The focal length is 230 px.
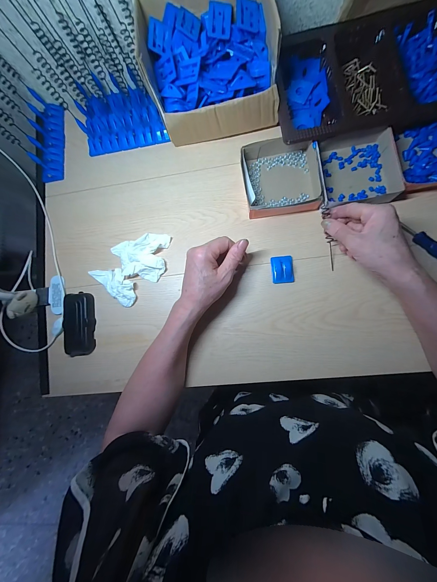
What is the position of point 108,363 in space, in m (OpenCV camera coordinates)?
(-0.201, 0.133, 0.413)

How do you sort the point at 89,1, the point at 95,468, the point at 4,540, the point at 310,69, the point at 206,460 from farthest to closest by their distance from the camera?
the point at 4,540 > the point at 310,69 > the point at 89,1 > the point at 95,468 > the point at 206,460

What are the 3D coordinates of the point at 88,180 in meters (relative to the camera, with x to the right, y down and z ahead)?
(-0.264, -0.226, 0.462)

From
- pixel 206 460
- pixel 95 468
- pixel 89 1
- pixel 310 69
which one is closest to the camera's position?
pixel 206 460

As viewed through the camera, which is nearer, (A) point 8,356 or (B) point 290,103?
(B) point 290,103

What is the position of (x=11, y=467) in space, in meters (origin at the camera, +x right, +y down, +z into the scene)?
(-0.994, 0.847, 1.089)

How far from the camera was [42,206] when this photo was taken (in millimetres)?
459

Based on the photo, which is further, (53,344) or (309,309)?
(53,344)

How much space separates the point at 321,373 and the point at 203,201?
36.1 cm

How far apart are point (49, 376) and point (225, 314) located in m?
0.341

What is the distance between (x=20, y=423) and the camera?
1.135 metres

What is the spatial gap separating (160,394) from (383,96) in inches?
23.87

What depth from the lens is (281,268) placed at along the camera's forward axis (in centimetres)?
37.2

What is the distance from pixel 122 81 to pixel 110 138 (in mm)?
96

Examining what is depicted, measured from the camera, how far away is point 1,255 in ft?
2.072

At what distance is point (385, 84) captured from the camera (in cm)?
38.5

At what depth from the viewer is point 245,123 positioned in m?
0.392

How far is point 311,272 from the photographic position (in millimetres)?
377

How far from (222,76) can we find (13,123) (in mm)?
375

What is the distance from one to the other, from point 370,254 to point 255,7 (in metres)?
0.413

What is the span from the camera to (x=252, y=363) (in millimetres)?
379

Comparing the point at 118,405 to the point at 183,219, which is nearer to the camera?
the point at 118,405

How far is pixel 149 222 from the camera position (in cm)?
42.6
